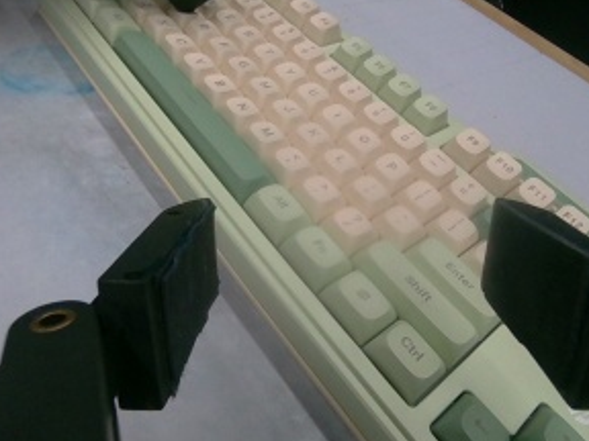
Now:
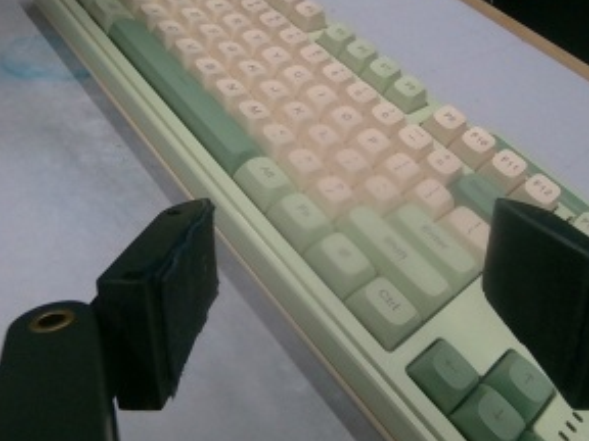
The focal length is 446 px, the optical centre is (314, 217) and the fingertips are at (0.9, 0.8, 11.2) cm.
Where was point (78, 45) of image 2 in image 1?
[82, 58]
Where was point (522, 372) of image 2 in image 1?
[558, 433]
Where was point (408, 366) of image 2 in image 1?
[432, 423]
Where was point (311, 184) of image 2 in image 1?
[328, 216]
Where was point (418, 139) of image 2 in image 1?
[440, 166]
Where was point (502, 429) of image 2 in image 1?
out of view
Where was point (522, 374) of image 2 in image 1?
[558, 436]
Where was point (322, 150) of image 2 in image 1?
[338, 177]
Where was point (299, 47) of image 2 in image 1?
[314, 63]
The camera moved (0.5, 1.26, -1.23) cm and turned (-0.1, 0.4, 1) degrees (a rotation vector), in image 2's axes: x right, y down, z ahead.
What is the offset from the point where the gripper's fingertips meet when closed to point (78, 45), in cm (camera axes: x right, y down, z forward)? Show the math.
Match in image 1: (82, 58)
Lens distortion: small
Corrected for the turn = (82, 58) rotated by (0.1, -0.4, -1) degrees = (75, 61)
Disparity in y = 61 − 45 = 16 px
Pixels from centre = 61 − 217 = -156 px
Depth = (focal length × move down − pixels from centre × move ahead) ÷ disparity = (446 × 1.26 − (-156) × (-1.23)) ÷ 16 = (561.96 − 191.88) ÷ 16 = 370.08 ÷ 16 = 23.1 cm
Right of the camera ≈ -12.4 cm
Down from the camera ≈ -9.0 cm
Offset = (right, down, depth) − fingertips = (-12.4, -9.0, 23.1) − (0.9, 0.8, 11.2) = (-13.3, -9.8, 11.9) cm
Is that point where the fingertips would close? no
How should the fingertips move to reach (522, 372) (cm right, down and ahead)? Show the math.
Match in image 1: (558, 433)
Lens distortion: small
Corrected for the turn = (558, 433) rotated by (0.1, -0.4, -1) degrees = (557, 427)
Disparity in y = 427 − 372 = 55 px
Pixels from centre = 427 − 217 = 210 px
Depth = (focal length × move down − pixels from centre × move ahead) ÷ disparity = (446 × 1.26 − 210 × (-1.23)) ÷ 55 = (561.96 − (-258.3)) ÷ 55 = 820.26 ÷ 55 = 14.9 cm
Right of the camera = (x − centre x) × depth ÷ focal length = (522 − 314) × 14.9 ÷ 446 = 6.9 cm
Down from the camera = (y − centre y) × depth ÷ focal length = (372 − 217) × 14.9 ÷ 446 = 5.2 cm
Offset = (right, down, depth) − fingertips = (6.9, 5.2, 14.9) − (0.9, 0.8, 11.2) = (6.0, 4.4, 3.7) cm
Is that point where the fingertips would close? no
